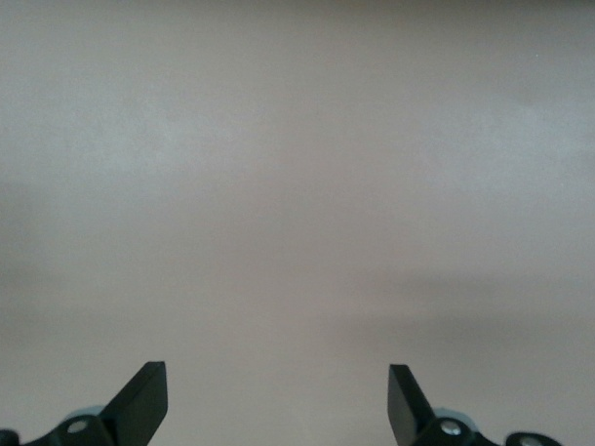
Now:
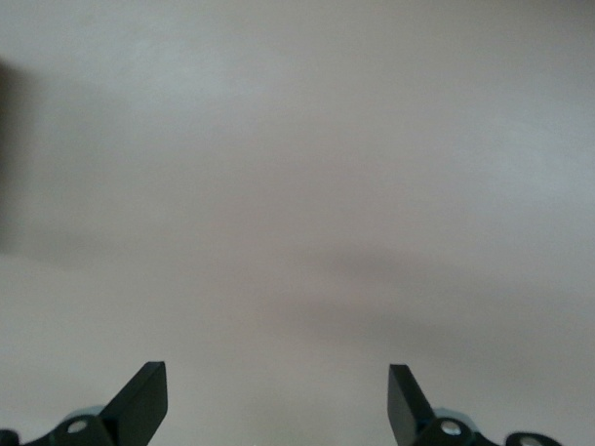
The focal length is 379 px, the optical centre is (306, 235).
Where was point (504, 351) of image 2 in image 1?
[446, 345]
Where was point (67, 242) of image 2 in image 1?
[22, 327]
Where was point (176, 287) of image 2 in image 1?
[125, 347]
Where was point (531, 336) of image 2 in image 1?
[467, 324]
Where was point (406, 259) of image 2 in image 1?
[327, 277]
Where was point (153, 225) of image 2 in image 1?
[94, 296]
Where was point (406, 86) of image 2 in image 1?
[285, 126]
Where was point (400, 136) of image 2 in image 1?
[291, 170]
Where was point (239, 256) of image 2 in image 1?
[175, 307]
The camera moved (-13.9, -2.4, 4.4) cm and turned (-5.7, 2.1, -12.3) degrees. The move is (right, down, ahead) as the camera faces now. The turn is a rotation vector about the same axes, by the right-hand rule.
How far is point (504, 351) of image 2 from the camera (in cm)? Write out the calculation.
Same point in image 1: (446, 345)
Lens distortion: small
Corrected for the turn = (446, 345) rotated by (5.7, -2.1, 12.3) degrees = (405, 329)
Parallax in x = 405 - 504 = -99 px
Pixels from centre = 405 - 306 = 99 px
Depth = (focal length * move right - pixels from centre * move ahead) / parallax = (379 * (-13.9) - 99 * 4.4) / (-99) = (-5268.1 - 435.6) / (-99) = -5703.7 / (-99) = 57.6 cm
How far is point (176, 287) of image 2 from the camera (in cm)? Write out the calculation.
Same point in image 1: (125, 347)
Lens distortion: small
Corrected for the turn = (125, 347) rotated by (5.7, -2.1, 12.3) degrees = (96, 267)
Parallax in x = 96 - 176 = -80 px
Pixels from centre = 96 - 306 = -210 px
Depth = (focal length * move right - pixels from centre * move ahead) / parallax = (379 * (-13.9) - (-210) * 4.4) / (-80) = (-5268.1 - (-924)) / (-80) = -4344.1 / (-80) = 54.3 cm
